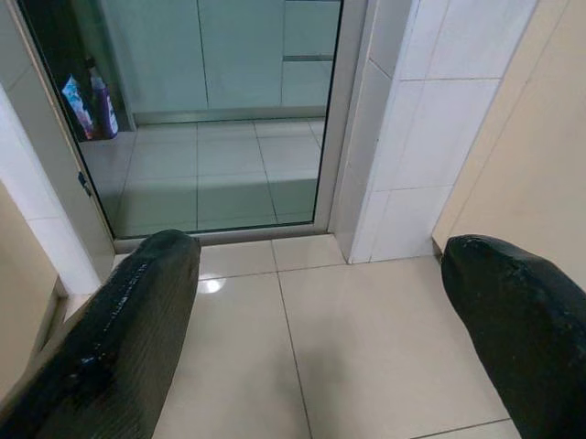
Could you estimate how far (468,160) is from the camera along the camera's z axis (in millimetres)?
863

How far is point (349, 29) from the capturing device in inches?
30.81

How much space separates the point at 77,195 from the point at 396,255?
0.827 m

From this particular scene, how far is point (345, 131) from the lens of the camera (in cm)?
93.0

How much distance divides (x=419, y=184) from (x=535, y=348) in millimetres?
875

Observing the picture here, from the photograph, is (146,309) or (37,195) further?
(37,195)

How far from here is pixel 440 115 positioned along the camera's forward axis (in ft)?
2.570

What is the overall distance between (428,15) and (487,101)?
24.1 centimetres

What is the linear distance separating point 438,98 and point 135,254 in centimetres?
79.0

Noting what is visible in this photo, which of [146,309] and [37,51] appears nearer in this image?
[146,309]

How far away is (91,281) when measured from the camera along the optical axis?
0.923 m

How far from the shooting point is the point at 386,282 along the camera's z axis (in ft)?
3.259

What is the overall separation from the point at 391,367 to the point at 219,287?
1.530 ft

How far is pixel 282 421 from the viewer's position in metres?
0.779

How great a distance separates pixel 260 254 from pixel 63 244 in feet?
1.582

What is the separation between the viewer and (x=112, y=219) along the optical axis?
115.8 cm

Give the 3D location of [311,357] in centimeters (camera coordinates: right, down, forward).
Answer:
(4.3, 33.3, 86.1)

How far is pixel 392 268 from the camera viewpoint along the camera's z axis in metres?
1.029

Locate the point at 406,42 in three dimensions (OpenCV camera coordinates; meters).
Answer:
(0.207, -0.313, 0.675)

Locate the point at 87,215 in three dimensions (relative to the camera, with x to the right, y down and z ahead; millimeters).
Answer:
(-488, 3, 879)

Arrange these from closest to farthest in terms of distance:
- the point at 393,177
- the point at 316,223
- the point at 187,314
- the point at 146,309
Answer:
the point at 146,309
the point at 187,314
the point at 393,177
the point at 316,223

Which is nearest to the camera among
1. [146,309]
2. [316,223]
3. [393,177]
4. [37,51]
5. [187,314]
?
[146,309]

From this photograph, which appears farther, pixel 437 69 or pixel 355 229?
pixel 355 229
